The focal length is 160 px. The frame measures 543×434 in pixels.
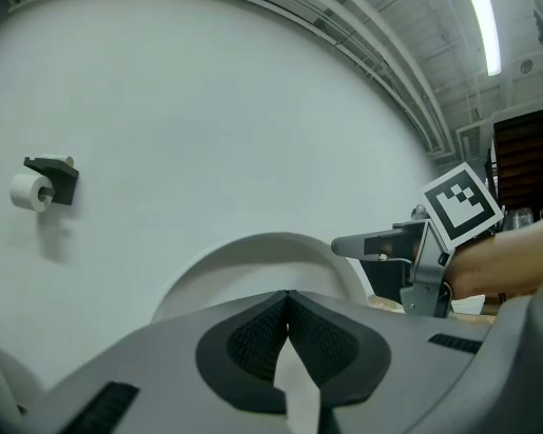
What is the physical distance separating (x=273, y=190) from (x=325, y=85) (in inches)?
32.17

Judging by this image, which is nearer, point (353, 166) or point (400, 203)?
point (353, 166)

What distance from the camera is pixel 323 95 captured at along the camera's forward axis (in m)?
0.76

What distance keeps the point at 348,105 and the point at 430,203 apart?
1.12 metres

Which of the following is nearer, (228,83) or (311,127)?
(228,83)

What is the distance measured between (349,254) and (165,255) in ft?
1.45

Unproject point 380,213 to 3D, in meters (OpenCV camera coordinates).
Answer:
(0.683, -0.021, 0.879)

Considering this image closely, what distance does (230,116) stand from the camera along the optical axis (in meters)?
0.51

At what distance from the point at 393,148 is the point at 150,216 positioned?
1.74 metres

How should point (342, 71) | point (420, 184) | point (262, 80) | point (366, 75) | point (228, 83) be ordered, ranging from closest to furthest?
1. point (228, 83)
2. point (262, 80)
3. point (342, 71)
4. point (366, 75)
5. point (420, 184)

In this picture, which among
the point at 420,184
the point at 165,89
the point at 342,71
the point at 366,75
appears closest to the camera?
the point at 165,89

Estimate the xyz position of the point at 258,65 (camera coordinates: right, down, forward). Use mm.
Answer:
(-74, -710, 580)

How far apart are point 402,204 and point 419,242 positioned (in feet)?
4.43

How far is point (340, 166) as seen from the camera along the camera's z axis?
736mm

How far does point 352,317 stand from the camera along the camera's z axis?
66mm

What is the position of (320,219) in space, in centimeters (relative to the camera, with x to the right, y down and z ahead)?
(20.0, 1.2, 64.0)

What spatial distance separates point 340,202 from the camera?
70.7 cm

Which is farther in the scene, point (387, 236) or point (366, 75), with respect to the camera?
point (366, 75)

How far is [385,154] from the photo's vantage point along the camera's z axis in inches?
40.52

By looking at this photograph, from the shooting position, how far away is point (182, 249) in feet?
1.35

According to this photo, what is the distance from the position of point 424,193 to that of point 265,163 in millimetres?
498

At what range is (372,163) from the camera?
90.3 centimetres

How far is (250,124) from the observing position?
537 mm
